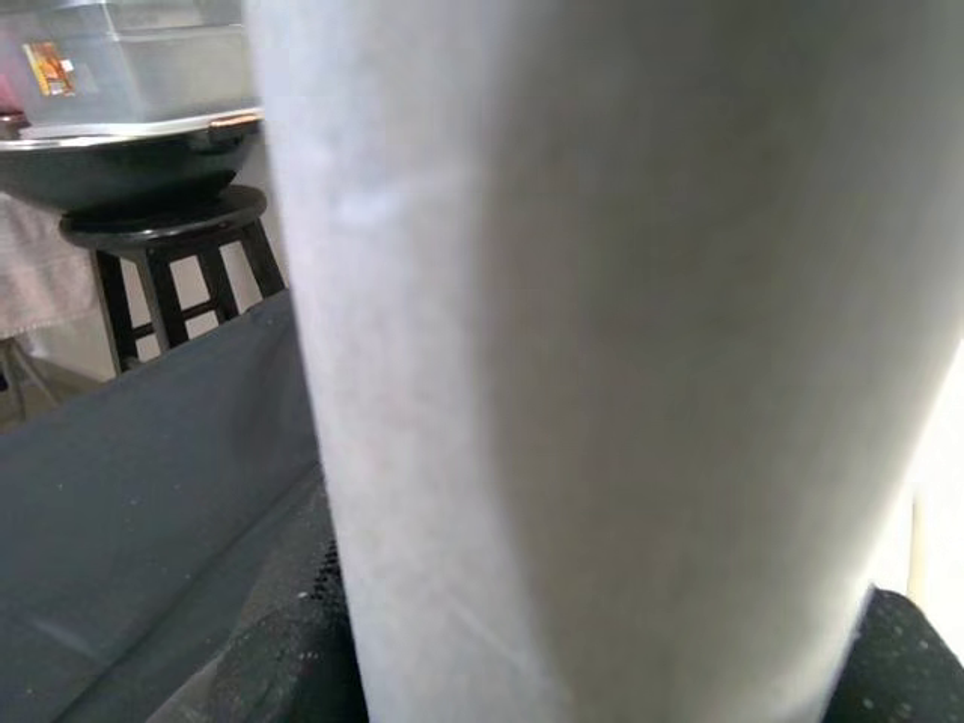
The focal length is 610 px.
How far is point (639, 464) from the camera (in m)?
0.05
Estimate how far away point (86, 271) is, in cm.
92.9
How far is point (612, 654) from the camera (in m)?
0.06
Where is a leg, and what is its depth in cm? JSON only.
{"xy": [256, 244], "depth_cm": 89.9}
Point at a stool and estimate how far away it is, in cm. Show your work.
Location: (152, 241)
Edge pixels: (101, 291), (262, 228)
Size in pixels = sqrt((262 - 101)^2 + (291 - 228)^2) = 173 px
Real size ≈ 24.6 cm
Distance from the camera = focal length * real size / size in pixels = 610 * 24.6 / 173 = 86.7 cm
